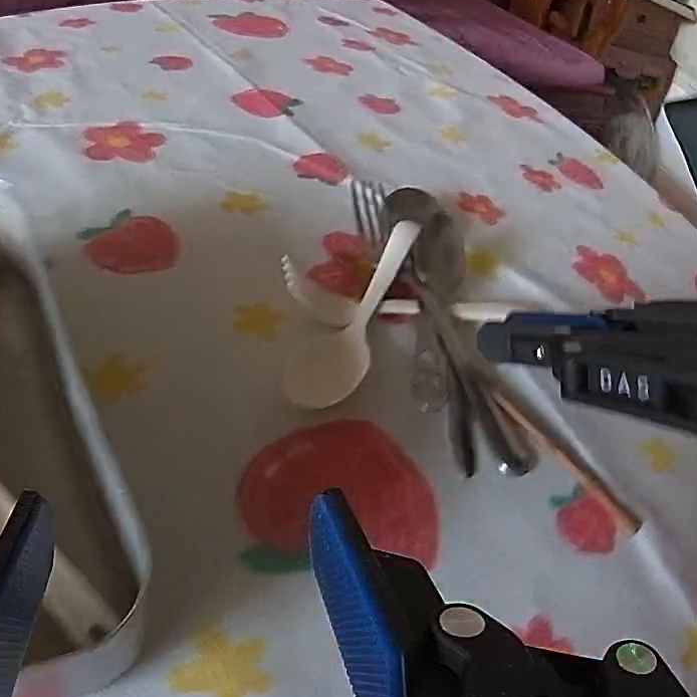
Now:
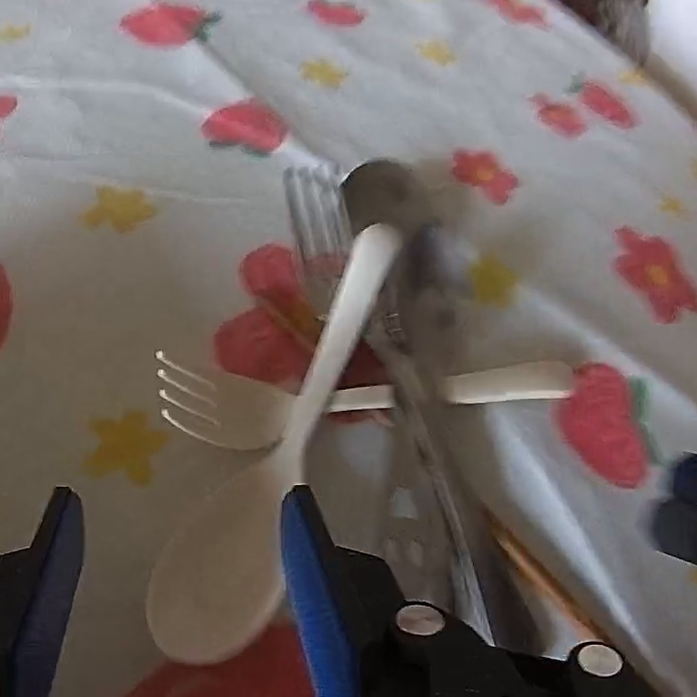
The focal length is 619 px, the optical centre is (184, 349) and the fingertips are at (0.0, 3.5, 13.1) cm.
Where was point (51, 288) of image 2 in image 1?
[203, 239]
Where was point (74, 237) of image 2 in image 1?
[215, 215]
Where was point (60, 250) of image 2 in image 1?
[207, 220]
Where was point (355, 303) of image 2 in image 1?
[392, 258]
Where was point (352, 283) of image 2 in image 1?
[390, 249]
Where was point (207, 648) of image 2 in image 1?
[319, 403]
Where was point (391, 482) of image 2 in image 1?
[420, 351]
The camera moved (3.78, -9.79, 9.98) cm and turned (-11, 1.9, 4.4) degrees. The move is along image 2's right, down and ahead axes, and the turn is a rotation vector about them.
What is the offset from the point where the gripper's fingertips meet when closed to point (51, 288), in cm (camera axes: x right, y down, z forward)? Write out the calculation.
Match in image 1: (203, 239)
Lens distortion: small
With the camera's turn undone = (203, 239) rotated by (11, -1.9, -4.4) degrees = (169, 110)
Disparity in y = 110 - 288 = -178 px
Pixels from centre = 110 - 349 = -239 px
Depth = (focal length * move down - pixels from centre * move ahead) / disparity = (619 * (-9.79) - (-239) * 9.98) / (-178) = (-6060.01 - (-2385.22)) / (-178) = -3674.79 / (-178) = 20.6 cm
Right of the camera = (x - centre x) * depth / focal length = (51 - 184) * 20.6 / 619 = -4.4 cm
Down from the camera = (y - centre y) * depth / focal length = (288 - 349) * 20.6 / 619 = -2.0 cm
From the fingertips = (right, down, depth) - fingertips = (-4.4, -2.0, 20.6) - (0.0, 3.5, 13.1) = (-4.4, -5.5, 7.5) cm
Is that point where the fingertips would close? no
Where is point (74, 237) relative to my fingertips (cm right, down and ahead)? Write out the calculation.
Match in image 1: (215, 215)
Lens distortion: small
With the camera's turn undone = (215, 215) rotated by (11, -1.9, -4.4) degrees = (180, 82)
Disparity in y = 82 - 237 = -155 px
Pixels from centre = 82 - 349 = -267 px
Depth = (focal length * move down - pixels from centre * move ahead) / disparity = (619 * (-9.79) - (-267) * 9.98) / (-155) = (-6060.01 - (-2664.66)) / (-155) = -3395.35 / (-155) = 21.9 cm
Right of the camera: about -4.0 cm
Down from the camera: about -4.1 cm
From the fingertips = (right, down, depth) - fingertips = (-4.0, -4.1, 21.9) - (0.0, 3.5, 13.1) = (-4.0, -7.6, 8.8) cm
Is that point where the fingertips would close? no
